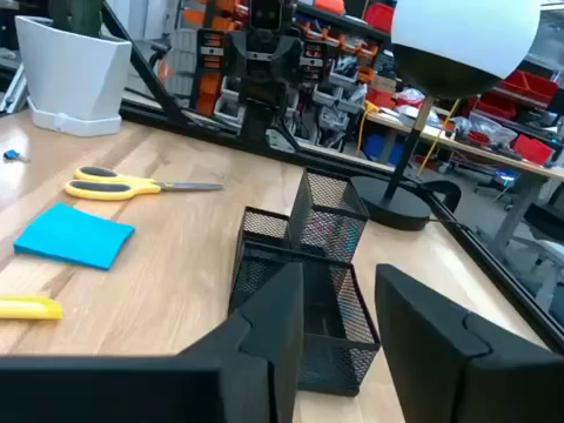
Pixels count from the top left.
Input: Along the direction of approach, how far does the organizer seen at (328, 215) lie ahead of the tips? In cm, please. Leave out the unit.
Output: 21.0
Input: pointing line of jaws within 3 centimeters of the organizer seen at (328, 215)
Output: no
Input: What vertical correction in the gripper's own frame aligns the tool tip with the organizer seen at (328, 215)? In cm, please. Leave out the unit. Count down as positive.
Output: 6.1
